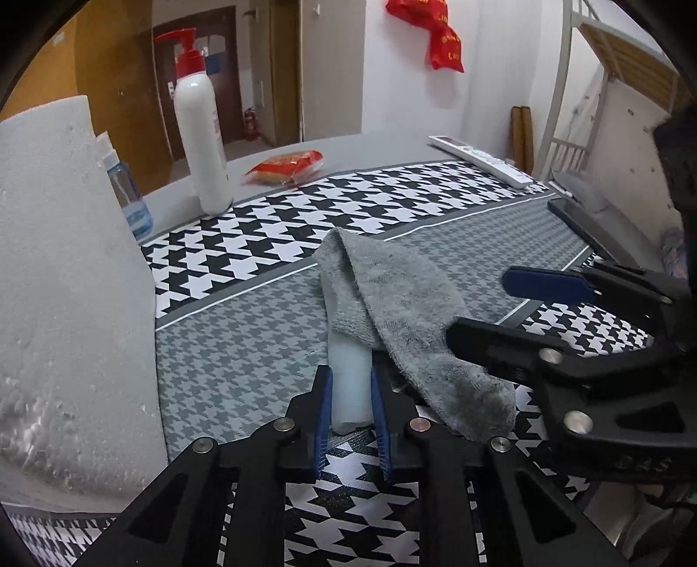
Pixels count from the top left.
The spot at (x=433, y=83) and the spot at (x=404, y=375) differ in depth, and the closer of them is the spot at (x=404, y=375).
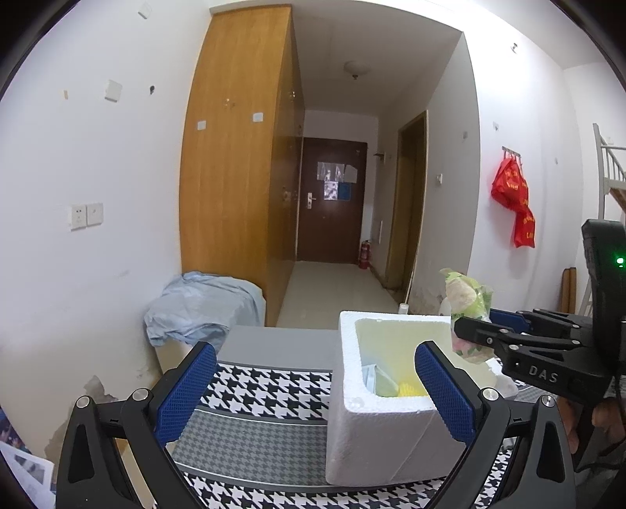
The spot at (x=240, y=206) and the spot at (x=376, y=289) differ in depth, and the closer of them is the spot at (x=240, y=206).
